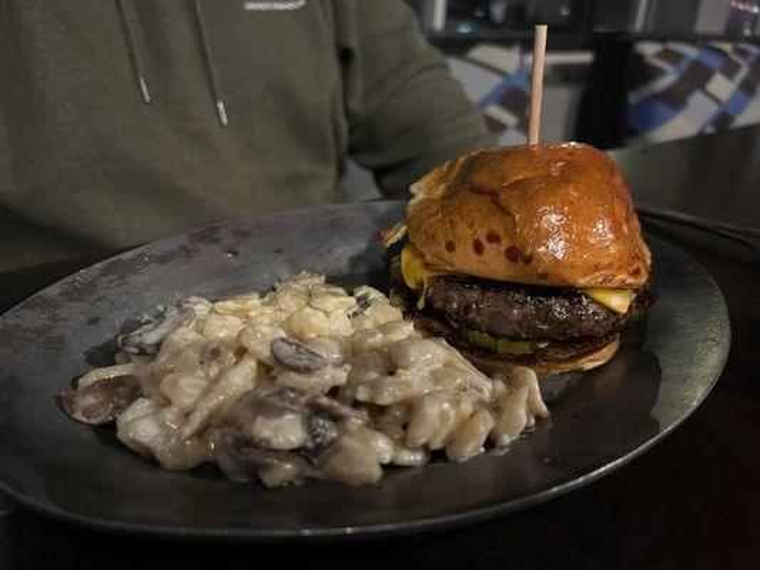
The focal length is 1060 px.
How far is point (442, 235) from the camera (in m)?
0.44
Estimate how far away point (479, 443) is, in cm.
35.9
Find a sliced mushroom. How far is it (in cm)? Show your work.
Location: (281, 433)
Opposite edges: (217, 455), (360, 412)
Apparent size = sqrt((360 - 217)**2 + (455 - 412)**2) = 149 px
Real size ~ 4.9 cm
Distance from the camera = focal length * real size / apparent size = 1060 * 4.9 / 149 = 34.9 cm
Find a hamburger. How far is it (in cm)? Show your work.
Location: (522, 257)
Opposite edges: (382, 240), (648, 271)
Apparent size = sqrt((648 - 382)**2 + (271 - 240)**2) = 268 px
Real size ~ 10.9 cm
Distance from the camera = focal length * real size / apparent size = 1060 * 10.9 / 268 = 43.1 cm
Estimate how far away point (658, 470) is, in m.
0.37
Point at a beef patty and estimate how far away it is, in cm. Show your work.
Location: (525, 309)
Opposite edges: (397, 287), (636, 318)
Apparent size = sqrt((636 - 397)**2 + (318 - 287)**2) = 241 px
Real size ~ 9.8 cm
Distance from the camera = focal length * real size / apparent size = 1060 * 9.8 / 241 = 43.1 cm
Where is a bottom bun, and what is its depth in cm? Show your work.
Location: (542, 366)
Opposite edges: (462, 355), (613, 355)
Apparent size = 613 - 462 = 151 px
Real size ~ 6.1 cm
Distance from the camera = focal length * real size / apparent size = 1060 * 6.1 / 151 = 42.8 cm
